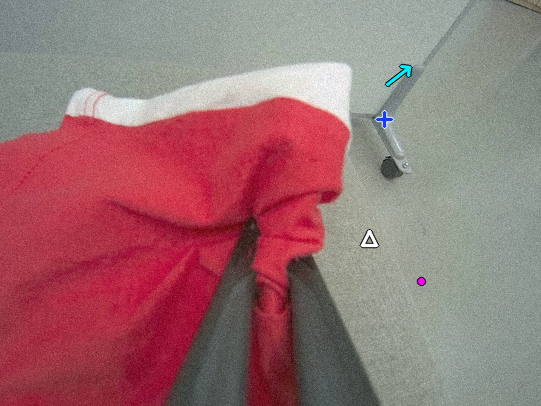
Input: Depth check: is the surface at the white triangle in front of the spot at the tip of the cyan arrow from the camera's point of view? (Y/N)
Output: Y
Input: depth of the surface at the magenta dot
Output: 0.579 meters
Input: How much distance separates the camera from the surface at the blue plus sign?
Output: 0.796 meters
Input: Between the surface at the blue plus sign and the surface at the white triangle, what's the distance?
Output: 0.679 meters
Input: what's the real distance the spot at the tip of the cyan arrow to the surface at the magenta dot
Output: 0.501 meters
